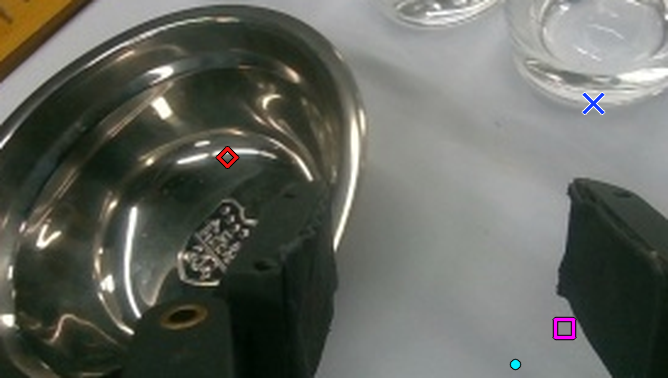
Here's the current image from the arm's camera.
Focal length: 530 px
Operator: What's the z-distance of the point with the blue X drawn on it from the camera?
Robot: 7 in
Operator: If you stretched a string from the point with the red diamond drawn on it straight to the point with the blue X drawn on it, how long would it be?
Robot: 5 in
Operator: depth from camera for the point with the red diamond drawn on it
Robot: 8 in
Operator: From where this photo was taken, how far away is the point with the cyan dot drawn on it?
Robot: 6 in
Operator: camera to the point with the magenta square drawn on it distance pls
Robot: 6 in
